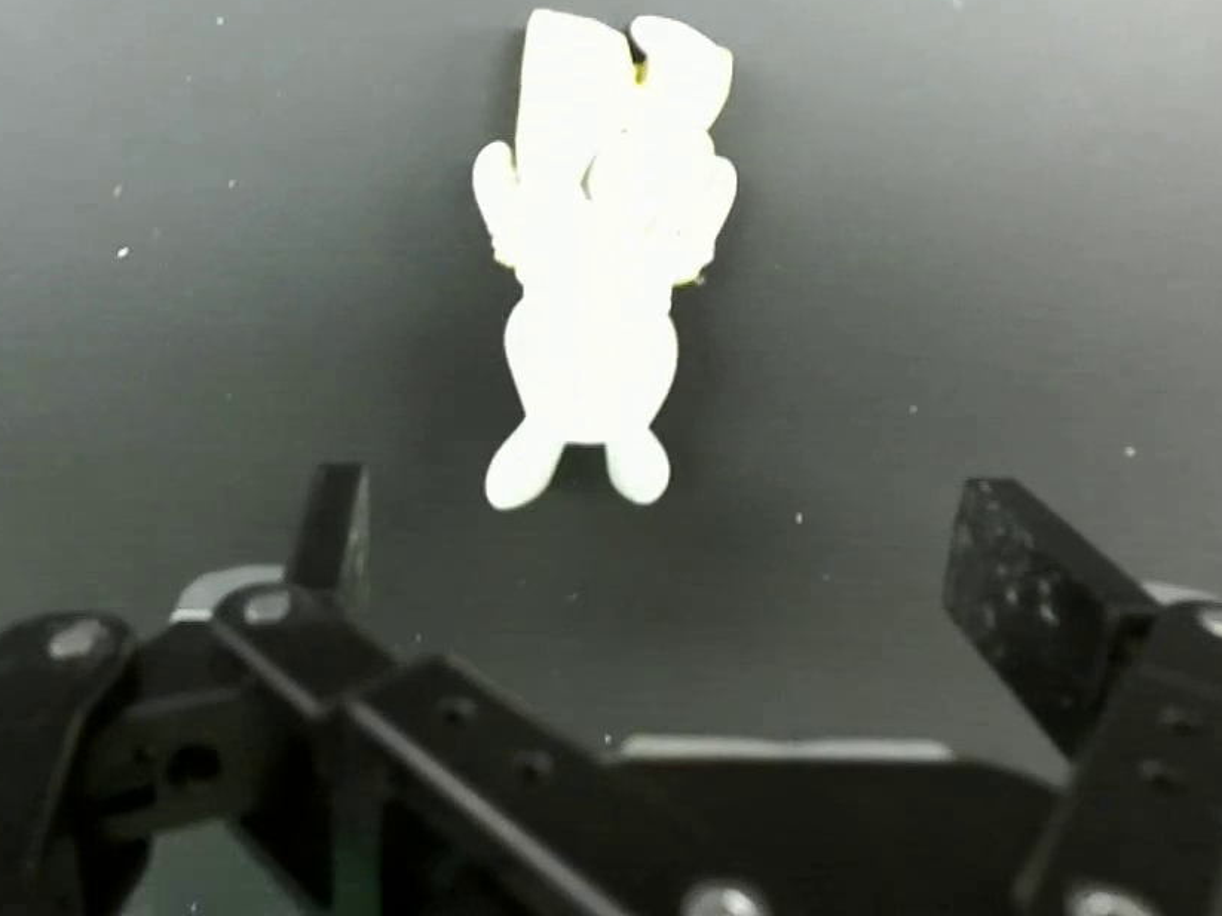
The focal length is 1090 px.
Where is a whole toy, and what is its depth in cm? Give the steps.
Pixel: (597, 339)
Endpoints: (599, 22), (616, 491)
Size in pixels = √((616 − 599)² + (491 − 22)²) = 469 px
Real size ≈ 9.6 cm
Depth = focal length × real size / size in pixels = 1090 × 9.6 / 469 = 22.3 cm
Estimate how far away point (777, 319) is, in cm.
22.9
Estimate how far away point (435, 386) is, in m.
0.24
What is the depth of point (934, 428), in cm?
23.5
